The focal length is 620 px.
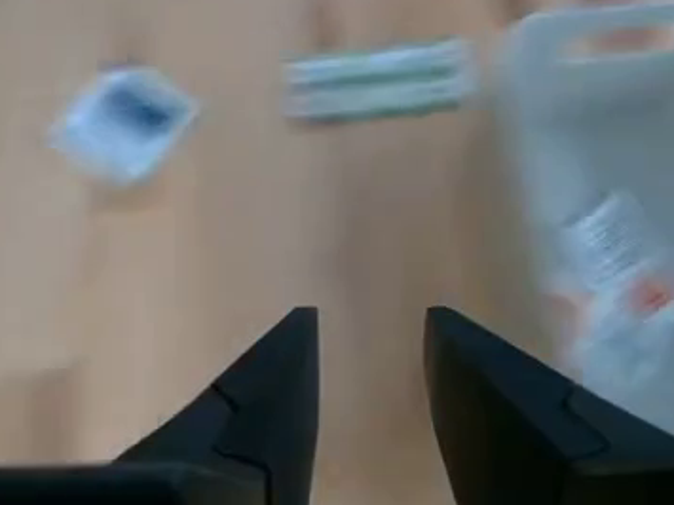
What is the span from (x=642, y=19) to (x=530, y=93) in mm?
52

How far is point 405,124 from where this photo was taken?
30.0 cm

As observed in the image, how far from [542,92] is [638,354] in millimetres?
125

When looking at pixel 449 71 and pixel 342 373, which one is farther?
pixel 449 71

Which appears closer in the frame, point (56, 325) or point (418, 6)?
point (56, 325)

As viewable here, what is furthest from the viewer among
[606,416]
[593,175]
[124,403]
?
[593,175]

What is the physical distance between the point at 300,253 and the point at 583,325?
13.1 centimetres

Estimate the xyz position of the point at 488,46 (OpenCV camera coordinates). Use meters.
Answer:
(0.079, -0.107, 0.316)

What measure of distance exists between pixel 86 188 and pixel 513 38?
199 mm

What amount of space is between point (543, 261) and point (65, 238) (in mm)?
219

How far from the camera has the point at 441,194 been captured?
29.2cm

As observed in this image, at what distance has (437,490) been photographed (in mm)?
257

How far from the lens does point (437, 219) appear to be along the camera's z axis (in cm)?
28.8

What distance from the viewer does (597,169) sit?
0.299m

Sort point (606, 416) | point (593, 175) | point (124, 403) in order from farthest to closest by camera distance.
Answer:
point (593, 175) > point (124, 403) > point (606, 416)

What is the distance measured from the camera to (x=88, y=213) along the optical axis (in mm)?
278

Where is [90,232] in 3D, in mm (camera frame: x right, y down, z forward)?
(-112, -9, 275)

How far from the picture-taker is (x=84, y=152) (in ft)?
0.935

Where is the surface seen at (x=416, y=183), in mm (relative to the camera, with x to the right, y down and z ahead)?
(38, -33, 292)

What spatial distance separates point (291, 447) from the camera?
0.235 feet

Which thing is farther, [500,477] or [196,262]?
[196,262]

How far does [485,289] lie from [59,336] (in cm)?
18.9

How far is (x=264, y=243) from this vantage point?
10.99 inches
